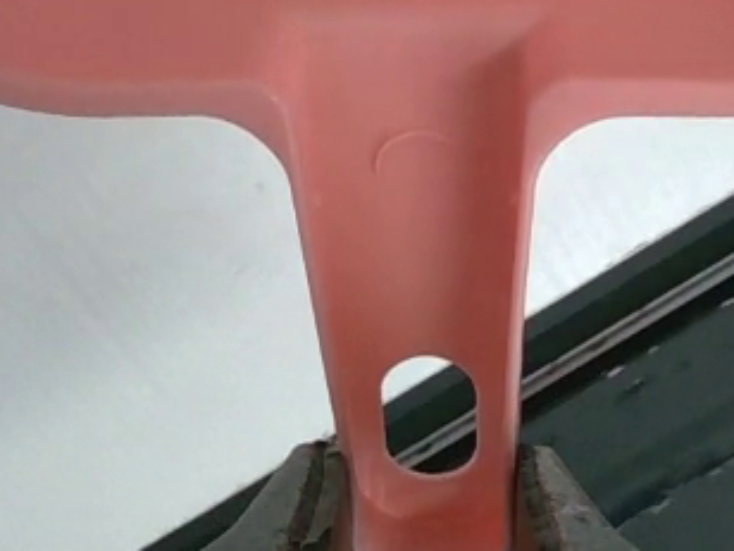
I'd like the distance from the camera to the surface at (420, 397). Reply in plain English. Somewhere near 33 cm.
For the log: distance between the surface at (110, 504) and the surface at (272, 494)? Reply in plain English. Approximately 22 cm.
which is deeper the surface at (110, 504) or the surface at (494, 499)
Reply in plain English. Probably the surface at (110, 504).
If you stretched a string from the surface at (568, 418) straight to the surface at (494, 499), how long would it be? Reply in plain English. Best guess: 22 cm.
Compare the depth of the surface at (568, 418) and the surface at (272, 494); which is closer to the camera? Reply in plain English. It looks like the surface at (272, 494) is nearer.
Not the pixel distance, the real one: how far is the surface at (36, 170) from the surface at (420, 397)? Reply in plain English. Straight line: 13 cm.
